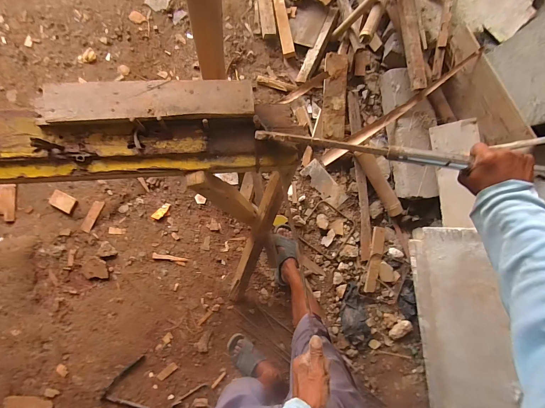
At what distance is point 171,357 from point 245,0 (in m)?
1.647

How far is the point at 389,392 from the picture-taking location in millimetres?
1299

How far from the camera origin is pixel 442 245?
1.129 m

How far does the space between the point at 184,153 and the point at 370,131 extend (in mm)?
1021

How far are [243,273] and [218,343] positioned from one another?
0.411 m

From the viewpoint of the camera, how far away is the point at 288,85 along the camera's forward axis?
1296mm

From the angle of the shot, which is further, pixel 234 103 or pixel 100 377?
pixel 100 377

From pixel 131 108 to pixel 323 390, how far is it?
0.546m

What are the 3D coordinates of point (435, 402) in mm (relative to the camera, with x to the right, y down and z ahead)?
(735, 900, 1258)

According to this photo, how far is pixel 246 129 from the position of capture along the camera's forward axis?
0.468 meters

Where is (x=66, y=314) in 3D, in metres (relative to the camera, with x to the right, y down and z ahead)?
(-0.821, 0.441, 1.112)

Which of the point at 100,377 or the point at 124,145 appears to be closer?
the point at 124,145

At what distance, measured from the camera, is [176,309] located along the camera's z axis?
1.195 metres

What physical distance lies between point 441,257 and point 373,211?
1.093ft

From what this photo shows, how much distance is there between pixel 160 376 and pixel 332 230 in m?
0.966

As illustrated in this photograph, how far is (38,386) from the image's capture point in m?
1.084

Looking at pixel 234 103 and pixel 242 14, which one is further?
pixel 242 14

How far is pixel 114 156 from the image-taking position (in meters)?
0.454

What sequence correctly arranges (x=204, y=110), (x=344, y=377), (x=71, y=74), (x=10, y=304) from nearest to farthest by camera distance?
(x=204, y=110)
(x=344, y=377)
(x=10, y=304)
(x=71, y=74)

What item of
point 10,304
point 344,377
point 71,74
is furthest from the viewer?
point 71,74

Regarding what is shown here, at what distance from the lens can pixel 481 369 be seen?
3.474 feet

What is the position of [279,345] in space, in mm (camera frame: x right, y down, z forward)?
(31, 633, 1243)

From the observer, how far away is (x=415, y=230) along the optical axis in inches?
53.48
